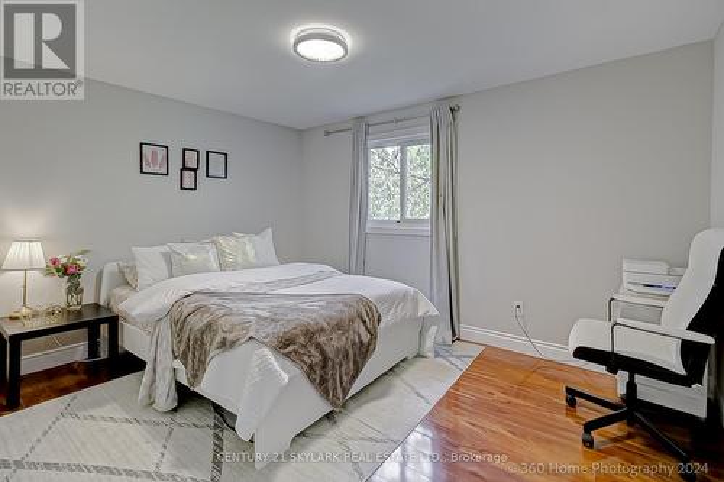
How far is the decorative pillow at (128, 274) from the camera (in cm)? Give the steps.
Endpoints: (127, 262), (133, 289)
True span ≈ 24.2 cm
Apparent span = √((133 − 127)² + (289 − 262)²) = 28 px
Focal length ≈ 340 px
Distance from the camera = focal length × true span ÷ apparent span = 340 × 24.2 ÷ 28 = 293.9 cm
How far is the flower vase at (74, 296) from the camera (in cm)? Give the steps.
Endpoints: (74, 279), (74, 310)
True span ≈ 25.5 cm
Apparent span = 310 − 279 = 31 px
Distance from the camera = focal length × true span ÷ apparent span = 340 × 25.5 ÷ 31 = 279.7 cm
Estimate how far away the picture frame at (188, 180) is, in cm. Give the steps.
Endpoints: (188, 168), (188, 190)
True span ≈ 23.8 cm
Apparent span = 190 − 168 = 22 px
Distance from the camera = focal length × true span ÷ apparent span = 340 × 23.8 ÷ 22 = 367.8 cm
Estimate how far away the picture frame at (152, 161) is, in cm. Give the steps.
Endpoints: (154, 143), (154, 175)
True span ≈ 32.2 cm
Apparent span = 175 − 143 = 32 px
Distance from the camera = focal length × true span ÷ apparent span = 340 × 32.2 ÷ 32 = 342.1 cm
